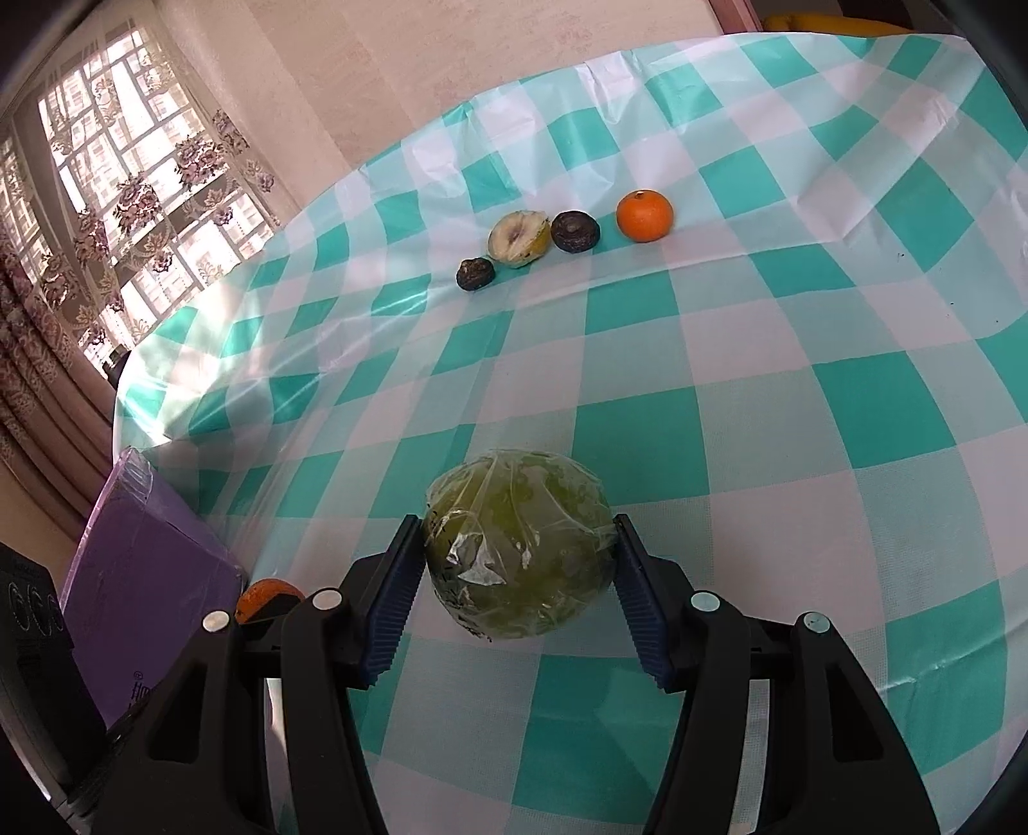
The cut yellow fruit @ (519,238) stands 37 mm high.
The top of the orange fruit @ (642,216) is 36 mm above the table.
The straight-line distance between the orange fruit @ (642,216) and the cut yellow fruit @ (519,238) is 115 mm.
